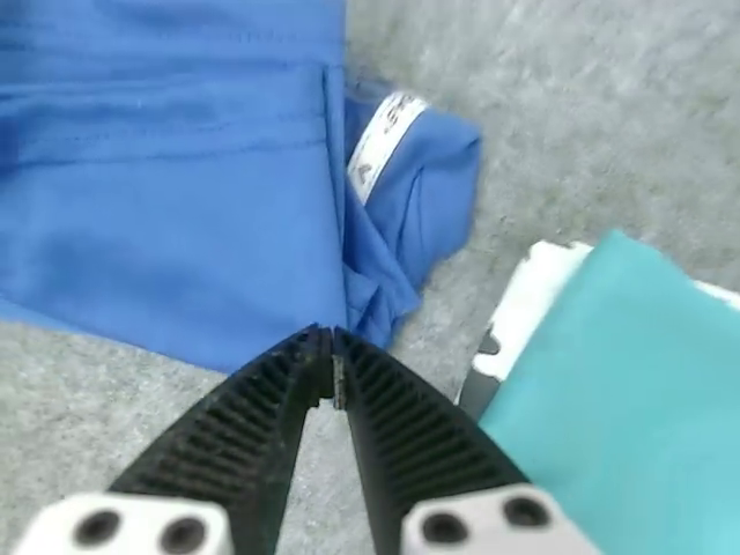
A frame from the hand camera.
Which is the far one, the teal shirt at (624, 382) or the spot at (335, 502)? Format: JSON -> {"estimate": "spot at (335, 502)"}
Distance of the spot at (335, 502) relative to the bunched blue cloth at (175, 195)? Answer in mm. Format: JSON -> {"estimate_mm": 127}
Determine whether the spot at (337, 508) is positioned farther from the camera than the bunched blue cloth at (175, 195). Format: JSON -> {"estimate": true}
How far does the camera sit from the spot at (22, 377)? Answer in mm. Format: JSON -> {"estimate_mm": 181}
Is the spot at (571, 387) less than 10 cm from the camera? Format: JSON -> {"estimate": false}
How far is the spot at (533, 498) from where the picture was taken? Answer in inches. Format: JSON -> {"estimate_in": 3.1}
